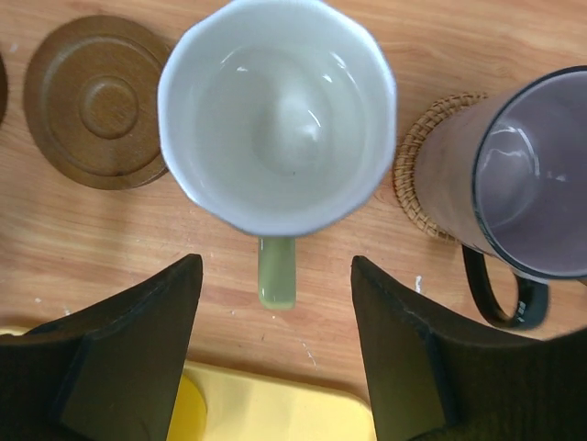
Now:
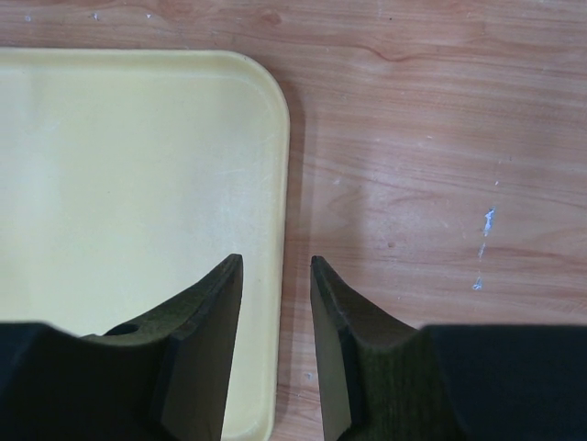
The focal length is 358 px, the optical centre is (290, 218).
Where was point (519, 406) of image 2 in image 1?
on the gripper
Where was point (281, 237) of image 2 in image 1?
out of view
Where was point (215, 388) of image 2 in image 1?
on the gripper
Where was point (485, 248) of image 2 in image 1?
out of view
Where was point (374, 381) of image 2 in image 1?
on the gripper
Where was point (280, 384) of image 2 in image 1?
out of view
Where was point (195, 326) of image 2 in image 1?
on the gripper
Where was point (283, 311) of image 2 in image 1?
out of view
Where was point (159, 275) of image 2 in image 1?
out of view
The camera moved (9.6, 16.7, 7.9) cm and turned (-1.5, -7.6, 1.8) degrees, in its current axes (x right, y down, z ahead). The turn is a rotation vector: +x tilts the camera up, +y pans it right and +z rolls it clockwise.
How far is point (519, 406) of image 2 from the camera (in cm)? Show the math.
In image 1: it moves with the camera, so can't triangulate
Depth by eye ≈ 2.9 cm
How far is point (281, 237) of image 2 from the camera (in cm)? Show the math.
In image 1: out of view, so can't triangulate
Depth by eye ≈ 18.5 cm
